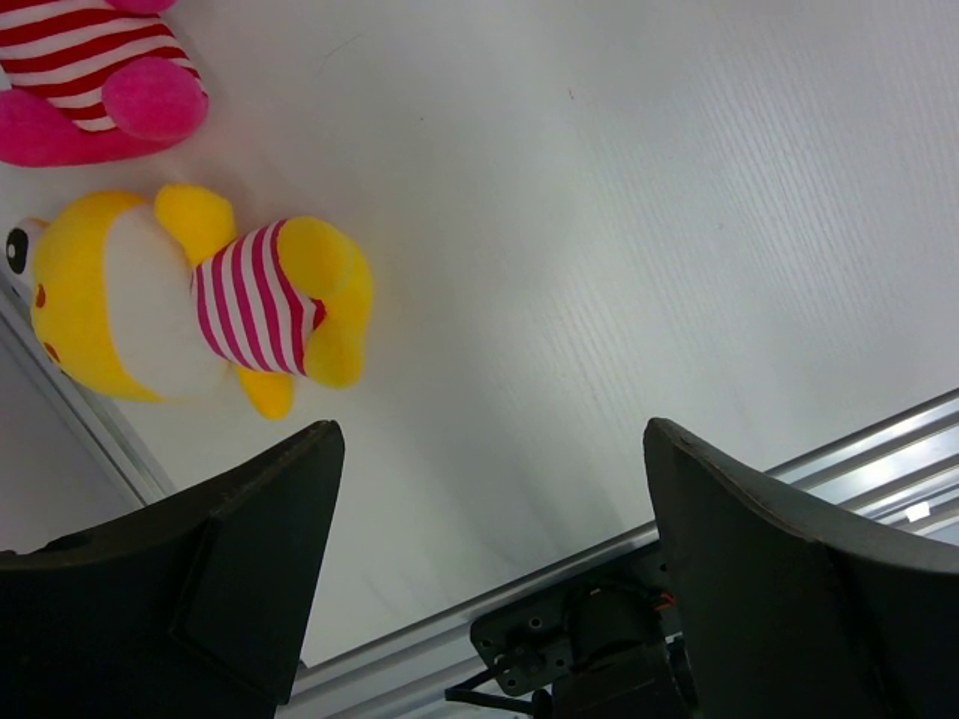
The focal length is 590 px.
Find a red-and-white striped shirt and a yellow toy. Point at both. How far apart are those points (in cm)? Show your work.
Red-and-white striped shirt: pixel (258, 322), depth ≈ 30.2 cm
Yellow toy: pixel (155, 300), depth ≈ 29.3 cm
Offset across the image ≈ 5.0 cm
Depth offset = 30.2 - 29.3 = 0.9 cm
Total distance = √(offset across the image² + depth offset²) = √(5.0² + 0.9²) = 5.1 cm
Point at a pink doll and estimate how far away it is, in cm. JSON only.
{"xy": [105, 83], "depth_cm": 26.1}
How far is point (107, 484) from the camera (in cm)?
43.4
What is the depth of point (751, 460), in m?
0.392
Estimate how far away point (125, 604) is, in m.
0.063
